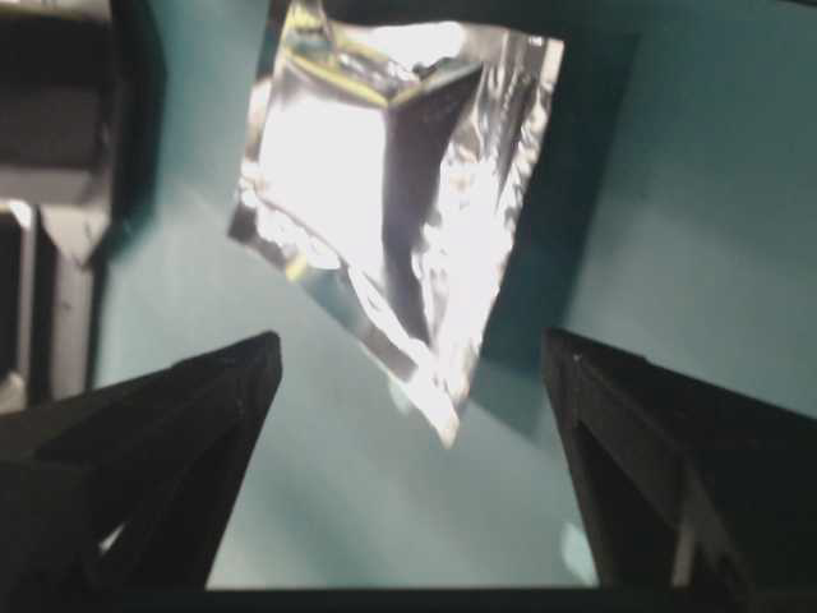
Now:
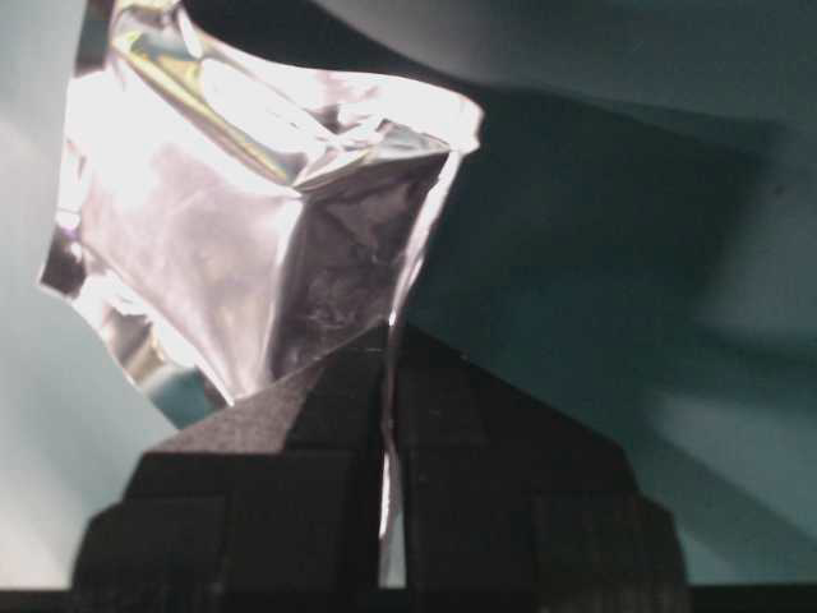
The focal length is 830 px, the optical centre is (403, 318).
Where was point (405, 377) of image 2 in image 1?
on the gripper
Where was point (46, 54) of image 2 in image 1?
[224, 146]
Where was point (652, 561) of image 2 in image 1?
on the gripper
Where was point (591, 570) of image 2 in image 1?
on the gripper
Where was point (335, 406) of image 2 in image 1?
on the gripper
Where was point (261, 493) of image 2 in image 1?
on the gripper
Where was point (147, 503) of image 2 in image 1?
on the gripper
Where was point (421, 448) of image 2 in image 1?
on the gripper
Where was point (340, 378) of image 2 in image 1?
on the gripper
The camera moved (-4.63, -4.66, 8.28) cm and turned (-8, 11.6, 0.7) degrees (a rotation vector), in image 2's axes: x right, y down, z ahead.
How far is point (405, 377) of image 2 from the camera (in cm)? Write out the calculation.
Match in image 1: it moves with the camera, so can't triangulate
Estimated depth ≈ 12.1 cm
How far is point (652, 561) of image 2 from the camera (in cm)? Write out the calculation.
Match in image 1: it moves with the camera, so can't triangulate
Estimated depth ≈ 7.7 cm
